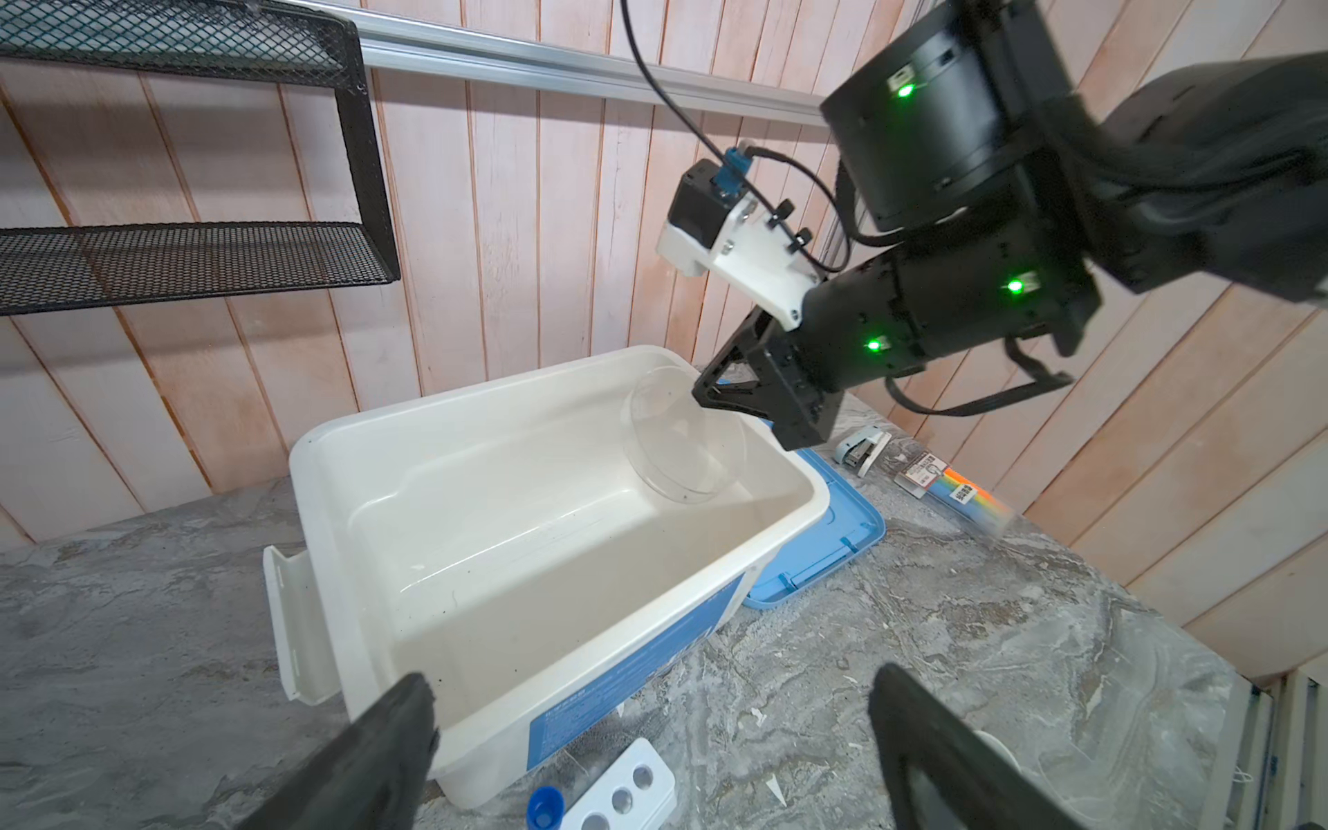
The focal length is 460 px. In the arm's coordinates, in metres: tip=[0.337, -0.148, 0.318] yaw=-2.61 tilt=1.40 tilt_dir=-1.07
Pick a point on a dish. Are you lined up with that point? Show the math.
Dish: at (683, 439)
Spot straight below the gripper: below the picture
Gap right in the picture ≈ 0.065 m
Gap up in the picture ≈ 0.330 m
Picture right, in the arm's axes = (cos(yaw), sin(yaw)) = (cos(-2.61), sin(-2.61)) = (-0.862, -0.507)
Picture up, in the arm's axes = (-sin(yaw), cos(yaw)) = (0.507, -0.862)
Move = gap right × picture right + gap up × picture up = 0.065 × (-0.862, -0.507) + 0.330 × (0.507, -0.862) = (0.111, -0.317) m
Target = tip + move = (0.337, -0.148) + (0.111, -0.317) = (0.448, -0.465) m
Distance to move = √(0.111² + (-0.317)²) = 0.336 m
Lined up (within 0.02 m)? 0.336 ≥ 0.02, so no
